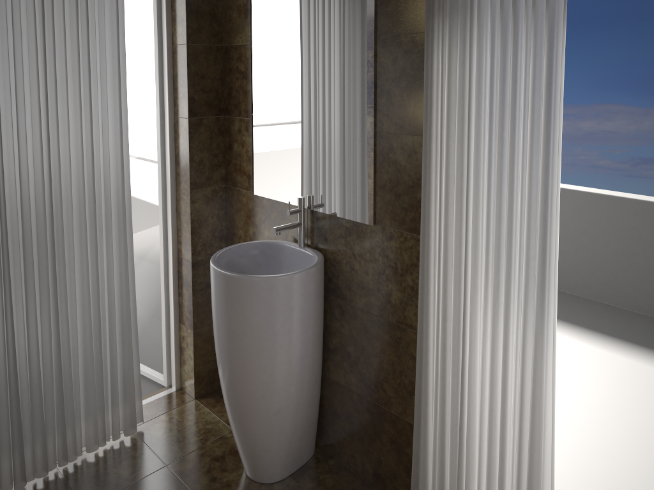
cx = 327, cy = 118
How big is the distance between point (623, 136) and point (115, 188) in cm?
1529

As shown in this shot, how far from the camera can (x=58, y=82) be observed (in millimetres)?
2232

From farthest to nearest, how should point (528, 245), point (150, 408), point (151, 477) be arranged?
point (150, 408)
point (151, 477)
point (528, 245)

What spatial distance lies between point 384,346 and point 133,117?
174 centimetres

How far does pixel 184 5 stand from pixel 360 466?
7.07 feet

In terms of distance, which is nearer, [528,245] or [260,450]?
[528,245]

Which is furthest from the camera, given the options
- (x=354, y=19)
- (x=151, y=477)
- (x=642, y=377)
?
(x=642, y=377)

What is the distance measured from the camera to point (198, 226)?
2.74 metres

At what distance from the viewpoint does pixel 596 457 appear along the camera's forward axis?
2407 mm

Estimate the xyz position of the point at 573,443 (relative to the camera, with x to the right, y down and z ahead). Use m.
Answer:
(1.11, 1.47, 2.50)

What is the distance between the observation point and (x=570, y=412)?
8.93ft

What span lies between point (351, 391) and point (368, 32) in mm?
1452

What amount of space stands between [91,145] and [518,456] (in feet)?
6.31

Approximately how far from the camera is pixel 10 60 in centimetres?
210

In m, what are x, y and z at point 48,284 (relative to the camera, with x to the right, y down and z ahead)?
(-1.12, 0.67, 2.21)

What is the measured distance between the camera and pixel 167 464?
233cm

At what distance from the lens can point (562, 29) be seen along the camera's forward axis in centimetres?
152

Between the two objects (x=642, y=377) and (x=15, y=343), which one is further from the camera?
(x=642, y=377)

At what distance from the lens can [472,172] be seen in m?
1.77

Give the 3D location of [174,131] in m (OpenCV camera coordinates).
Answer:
(-0.77, 0.07, 2.77)

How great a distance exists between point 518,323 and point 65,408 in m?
1.87

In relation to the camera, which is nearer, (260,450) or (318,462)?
(260,450)

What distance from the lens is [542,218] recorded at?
1583 mm
